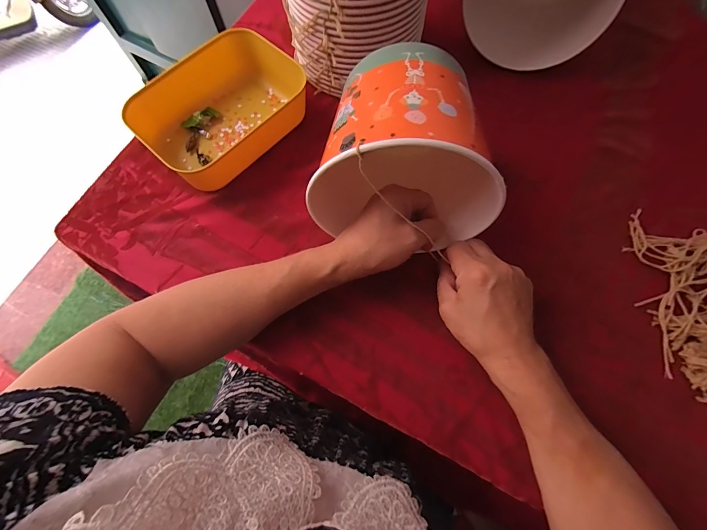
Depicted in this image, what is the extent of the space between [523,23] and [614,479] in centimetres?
54.8

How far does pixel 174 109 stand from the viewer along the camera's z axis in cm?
40.6

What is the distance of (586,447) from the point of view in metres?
0.254

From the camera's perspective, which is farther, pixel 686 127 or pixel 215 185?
pixel 686 127

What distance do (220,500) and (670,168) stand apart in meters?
0.568

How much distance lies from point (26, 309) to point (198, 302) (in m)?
1.474

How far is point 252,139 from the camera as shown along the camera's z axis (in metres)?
0.364

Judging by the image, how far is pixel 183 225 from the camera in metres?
0.380

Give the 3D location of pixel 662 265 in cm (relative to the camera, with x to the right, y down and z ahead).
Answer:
(32.4, 0.1, 35.5)

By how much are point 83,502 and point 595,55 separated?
2.290 feet

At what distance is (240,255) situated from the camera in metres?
0.367

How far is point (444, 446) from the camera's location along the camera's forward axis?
0.308 metres

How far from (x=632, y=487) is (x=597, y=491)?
27 millimetres

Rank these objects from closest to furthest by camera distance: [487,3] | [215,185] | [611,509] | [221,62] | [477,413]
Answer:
1. [611,509]
2. [477,413]
3. [215,185]
4. [221,62]
5. [487,3]

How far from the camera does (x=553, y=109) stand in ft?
1.462

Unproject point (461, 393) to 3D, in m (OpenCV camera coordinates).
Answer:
(0.103, 0.123, 0.320)

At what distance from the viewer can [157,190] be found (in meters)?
0.396

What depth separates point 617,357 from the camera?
338 mm

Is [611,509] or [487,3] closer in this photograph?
[611,509]

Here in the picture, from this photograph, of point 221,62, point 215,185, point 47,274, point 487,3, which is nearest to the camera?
point 215,185

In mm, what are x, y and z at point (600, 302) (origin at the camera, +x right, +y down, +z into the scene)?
(258, 39, 354)

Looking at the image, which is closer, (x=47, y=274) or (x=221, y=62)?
(x=221, y=62)

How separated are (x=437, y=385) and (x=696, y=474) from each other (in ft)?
0.759
